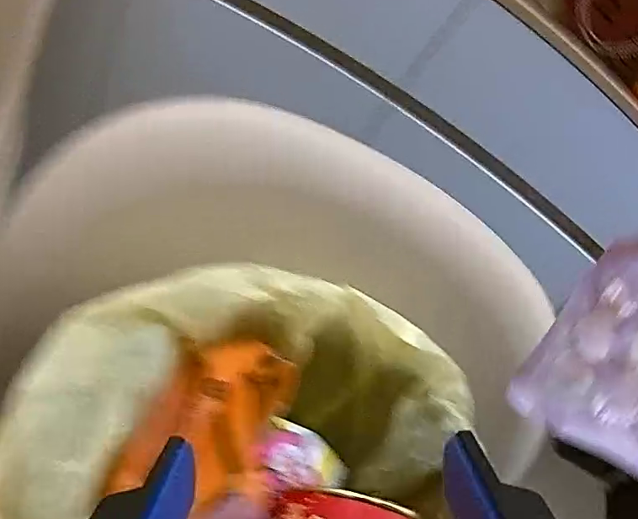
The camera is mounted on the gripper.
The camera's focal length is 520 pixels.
Find an orange packet and give the pixel.
column 221, row 408
distance from camera to pixel column 369, row 158?
roughly 27.4 centimeters
Quick one: depth of pixel column 142, row 66?
roughly 72.5 centimeters
